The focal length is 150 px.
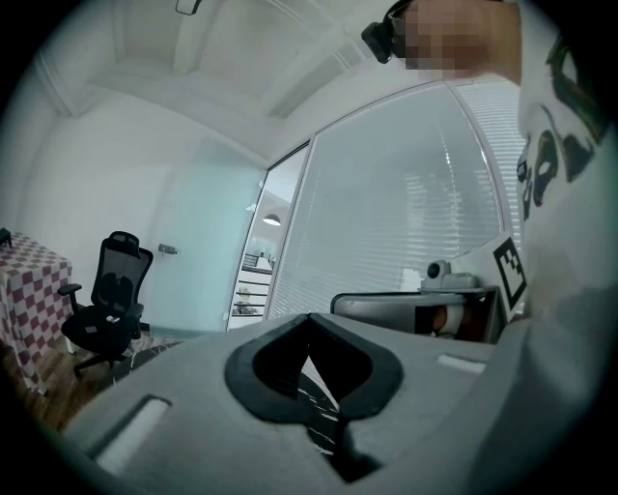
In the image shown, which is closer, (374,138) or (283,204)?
(374,138)

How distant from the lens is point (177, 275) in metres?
1.227

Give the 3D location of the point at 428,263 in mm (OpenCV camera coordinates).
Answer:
(418, 71, 428)

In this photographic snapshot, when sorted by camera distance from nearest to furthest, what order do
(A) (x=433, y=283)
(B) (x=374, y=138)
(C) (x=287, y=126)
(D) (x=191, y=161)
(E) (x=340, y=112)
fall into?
(A) (x=433, y=283) → (B) (x=374, y=138) → (E) (x=340, y=112) → (D) (x=191, y=161) → (C) (x=287, y=126)

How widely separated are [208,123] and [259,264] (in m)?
2.107

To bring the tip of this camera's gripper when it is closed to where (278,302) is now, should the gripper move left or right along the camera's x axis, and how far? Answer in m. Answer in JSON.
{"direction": "left", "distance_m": 0.211}

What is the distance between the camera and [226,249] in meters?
1.612

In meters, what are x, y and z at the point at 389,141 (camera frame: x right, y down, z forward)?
(0.435, -0.545, 0.635)

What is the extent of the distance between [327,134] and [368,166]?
62.2cm

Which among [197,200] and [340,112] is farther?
[197,200]

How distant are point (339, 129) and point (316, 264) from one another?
1.039m

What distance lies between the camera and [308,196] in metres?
1.007

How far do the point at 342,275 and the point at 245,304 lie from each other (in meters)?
1.883

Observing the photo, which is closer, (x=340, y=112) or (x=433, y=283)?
(x=433, y=283)

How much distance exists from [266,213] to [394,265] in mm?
2026

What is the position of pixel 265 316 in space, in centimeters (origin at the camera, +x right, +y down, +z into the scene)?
(-32.3, 54.6, 100.0)

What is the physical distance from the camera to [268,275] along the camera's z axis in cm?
232.1

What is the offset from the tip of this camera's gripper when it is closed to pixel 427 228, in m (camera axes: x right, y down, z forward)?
(0.430, -0.107, 0.344)

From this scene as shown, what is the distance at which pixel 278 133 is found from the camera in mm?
2042

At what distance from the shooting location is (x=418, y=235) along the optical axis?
0.472 meters

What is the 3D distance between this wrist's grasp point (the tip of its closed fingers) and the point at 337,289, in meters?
0.591

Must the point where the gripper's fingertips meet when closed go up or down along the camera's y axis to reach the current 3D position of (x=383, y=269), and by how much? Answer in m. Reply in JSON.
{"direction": "down", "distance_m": 0.050}

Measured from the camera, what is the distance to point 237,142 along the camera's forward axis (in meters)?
1.607

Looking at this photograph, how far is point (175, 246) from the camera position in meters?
1.220

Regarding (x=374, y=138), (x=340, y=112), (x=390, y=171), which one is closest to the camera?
(x=390, y=171)

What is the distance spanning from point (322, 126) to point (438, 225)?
1.259m

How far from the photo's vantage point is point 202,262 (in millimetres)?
1419
